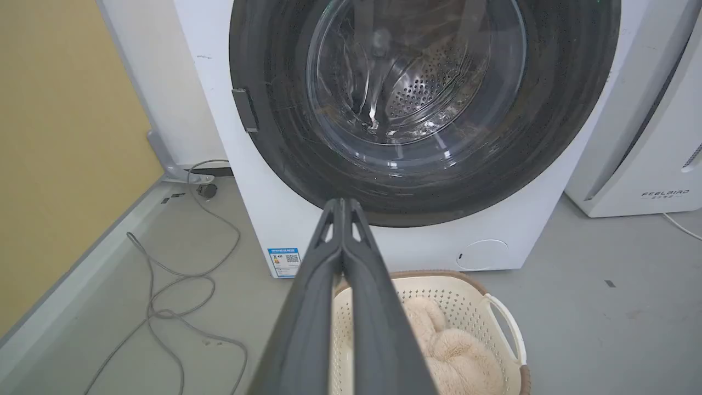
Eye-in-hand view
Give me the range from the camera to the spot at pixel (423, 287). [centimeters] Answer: Around 52.3 centimeters.
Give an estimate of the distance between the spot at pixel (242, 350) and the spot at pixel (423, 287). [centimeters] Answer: roughly 41.0 centimeters
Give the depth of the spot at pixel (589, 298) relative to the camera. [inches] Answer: Depth: 23.2 inches.
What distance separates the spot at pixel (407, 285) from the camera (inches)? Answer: Somewhere near 20.5 inches.
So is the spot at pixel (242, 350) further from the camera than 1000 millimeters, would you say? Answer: No
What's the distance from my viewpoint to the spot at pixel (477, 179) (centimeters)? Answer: Roughly 43.8 centimeters from the viewpoint.
